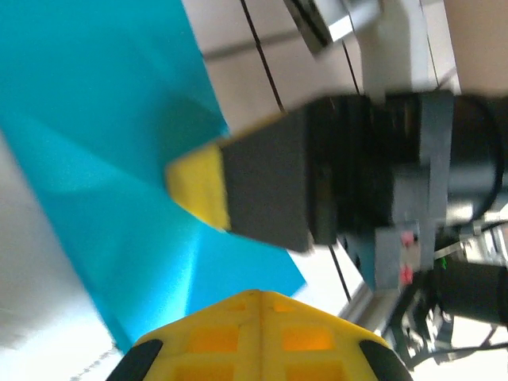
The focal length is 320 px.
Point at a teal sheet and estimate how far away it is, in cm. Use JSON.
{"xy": [106, 93], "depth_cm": 13.3}
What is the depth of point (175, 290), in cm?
15.0
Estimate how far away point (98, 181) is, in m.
0.130
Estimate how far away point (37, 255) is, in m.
0.115
